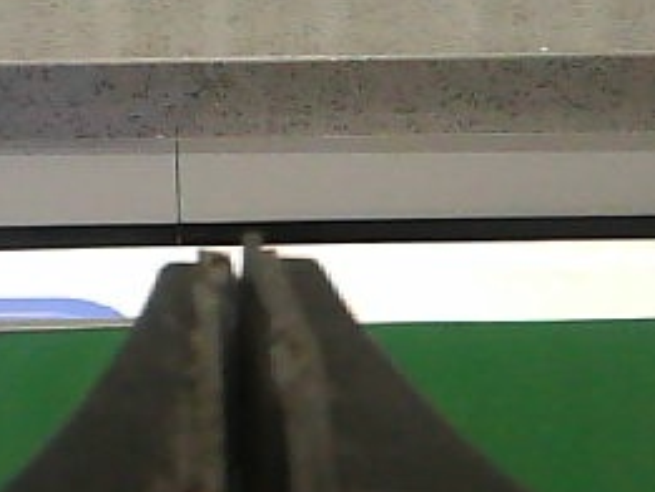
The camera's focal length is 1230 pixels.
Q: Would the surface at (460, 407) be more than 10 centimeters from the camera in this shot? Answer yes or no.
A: yes
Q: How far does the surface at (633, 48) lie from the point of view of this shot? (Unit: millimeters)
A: Roughly 566 millimeters.
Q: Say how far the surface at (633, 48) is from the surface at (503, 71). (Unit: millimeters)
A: It's about 60 millimeters.
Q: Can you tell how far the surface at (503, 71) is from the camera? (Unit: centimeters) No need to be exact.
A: Close to 56 centimeters.
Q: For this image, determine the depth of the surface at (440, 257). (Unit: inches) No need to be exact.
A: 23 inches, roughly.
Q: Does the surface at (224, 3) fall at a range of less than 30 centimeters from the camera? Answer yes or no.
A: no
